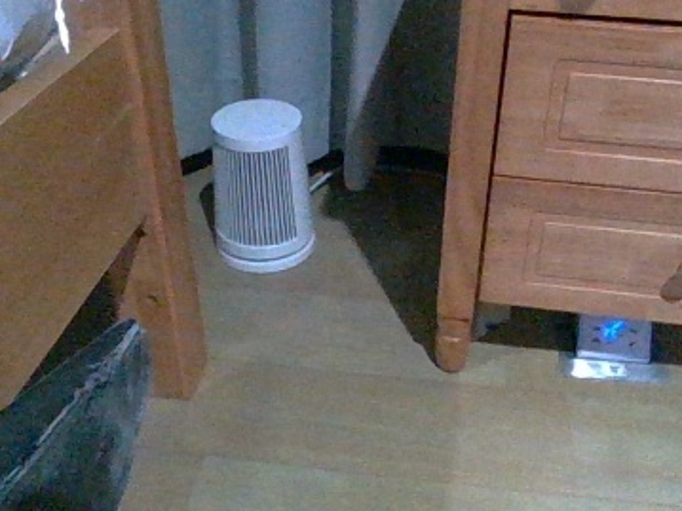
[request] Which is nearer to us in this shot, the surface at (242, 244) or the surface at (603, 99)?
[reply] The surface at (603, 99) is closer.
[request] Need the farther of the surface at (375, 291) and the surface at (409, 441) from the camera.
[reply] Probably the surface at (375, 291).
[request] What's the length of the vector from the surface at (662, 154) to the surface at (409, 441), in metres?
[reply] Estimated: 0.363 m.
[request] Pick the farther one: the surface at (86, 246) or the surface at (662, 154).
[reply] Looks like the surface at (662, 154).
